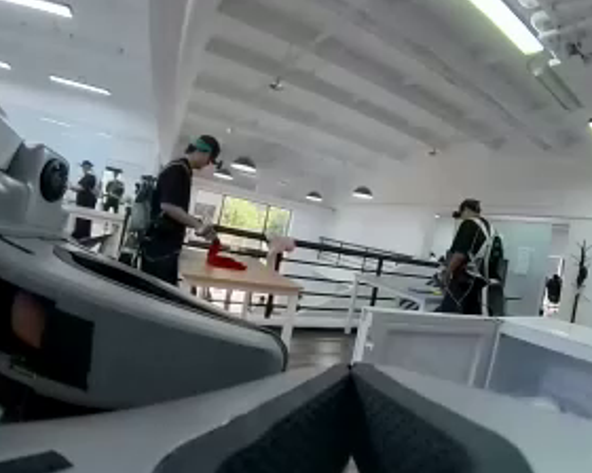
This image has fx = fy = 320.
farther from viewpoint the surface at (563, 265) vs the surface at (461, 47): surface at (563, 265)
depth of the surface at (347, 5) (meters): 2.53
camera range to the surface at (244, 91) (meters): 4.83
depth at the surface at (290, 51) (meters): 3.76
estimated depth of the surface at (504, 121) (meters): 3.95
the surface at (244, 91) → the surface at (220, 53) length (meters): 1.00
